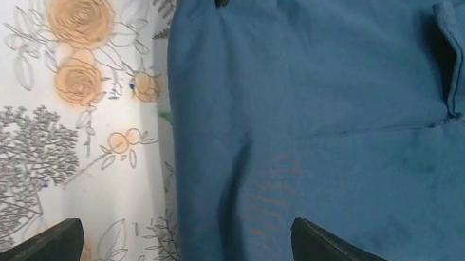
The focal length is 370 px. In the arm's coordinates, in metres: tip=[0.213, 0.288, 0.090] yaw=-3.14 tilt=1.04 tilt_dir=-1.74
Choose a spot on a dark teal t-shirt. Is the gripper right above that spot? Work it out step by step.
Dark teal t-shirt: at (331, 94)
Going straight down, the gripper lands at: (151, 229)
Gap right in the picture ≈ 0.123 m
Gap up in the picture ≈ 0.093 m
Picture right, in the arm's axes = (cos(yaw), sin(yaw)) = (cos(-3.14), sin(-3.14)) = (-1.000, -0.002)
Picture up, in the arm's axes = (-sin(yaw), cos(yaw)) = (0.002, -1.000)
Move = gap right * picture right + gap up * picture up = 0.123 * (-1.000, -0.002) + 0.093 * (0.002, -1.000) = (-0.123, -0.093) m
Goal = tip + move = (0.213, 0.288) + (-0.123, -0.093) = (0.090, 0.195) m
Distance to move = sqrt((-0.123)^2 + (-0.093)^2) = 0.154 m
Lined up (within 0.02 m)? 0.154 >= 0.02, so no
